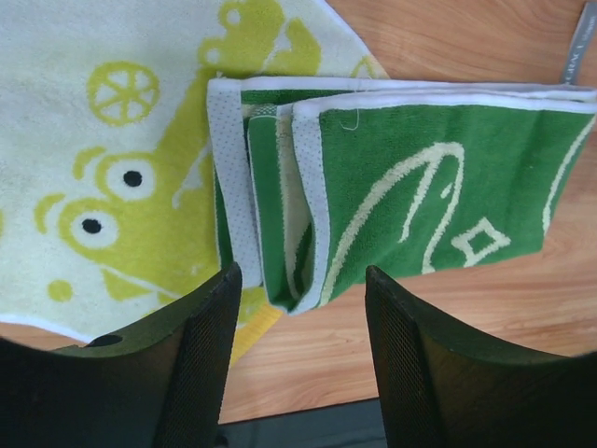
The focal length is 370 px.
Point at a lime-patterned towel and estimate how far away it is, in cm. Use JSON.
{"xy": [411, 177], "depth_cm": 20.9}
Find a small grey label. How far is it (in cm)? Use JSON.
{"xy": [579, 42], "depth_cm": 23.5}
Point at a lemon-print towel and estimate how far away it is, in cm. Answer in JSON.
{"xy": [108, 218], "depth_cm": 19.4}
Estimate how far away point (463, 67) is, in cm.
21.9
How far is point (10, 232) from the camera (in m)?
0.181
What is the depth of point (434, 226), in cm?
24.1
